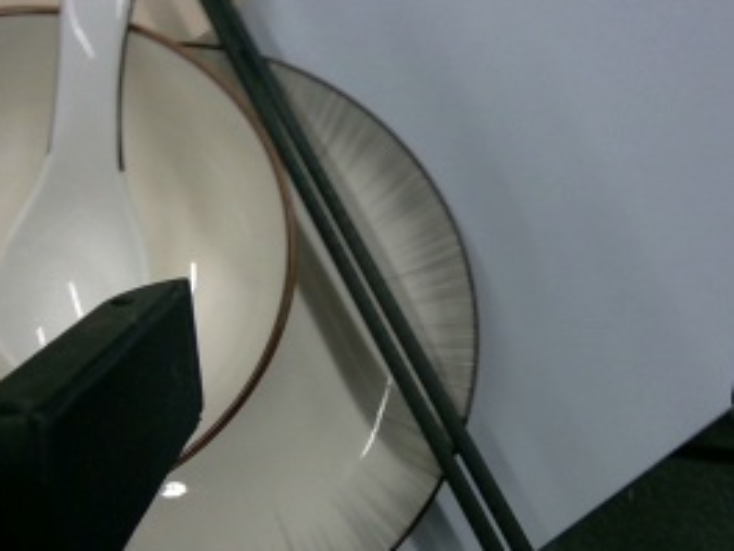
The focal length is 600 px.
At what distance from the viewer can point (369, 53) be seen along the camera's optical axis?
23.4 cm

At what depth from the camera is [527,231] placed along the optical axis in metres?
0.234

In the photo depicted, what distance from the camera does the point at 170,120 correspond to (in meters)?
0.168

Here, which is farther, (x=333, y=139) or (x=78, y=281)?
(x=333, y=139)

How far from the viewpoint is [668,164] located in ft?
0.810

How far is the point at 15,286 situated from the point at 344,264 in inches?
3.82

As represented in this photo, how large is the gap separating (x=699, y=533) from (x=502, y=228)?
2.369ft

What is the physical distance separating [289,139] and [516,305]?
10.5 centimetres

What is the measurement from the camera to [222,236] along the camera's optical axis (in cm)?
19.2

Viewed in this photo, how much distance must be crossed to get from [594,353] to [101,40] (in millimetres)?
196

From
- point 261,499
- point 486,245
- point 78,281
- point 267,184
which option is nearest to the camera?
point 267,184

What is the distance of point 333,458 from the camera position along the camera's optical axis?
0.207m

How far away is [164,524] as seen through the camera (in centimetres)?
19.8

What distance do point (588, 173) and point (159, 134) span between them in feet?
0.537

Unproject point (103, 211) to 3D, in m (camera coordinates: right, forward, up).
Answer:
(-0.071, 0.170, 0.017)

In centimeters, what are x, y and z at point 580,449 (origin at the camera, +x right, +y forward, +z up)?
(8.3, 22.8, -6.8)

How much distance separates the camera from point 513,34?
9.60 inches

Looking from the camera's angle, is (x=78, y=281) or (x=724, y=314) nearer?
(x=78, y=281)

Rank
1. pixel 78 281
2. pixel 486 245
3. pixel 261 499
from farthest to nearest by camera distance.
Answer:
pixel 486 245
pixel 261 499
pixel 78 281

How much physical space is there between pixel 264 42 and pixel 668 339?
0.198m

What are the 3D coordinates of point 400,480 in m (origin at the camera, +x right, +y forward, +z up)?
(0.011, 0.196, -0.067)

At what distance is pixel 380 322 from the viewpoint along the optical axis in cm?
20.4
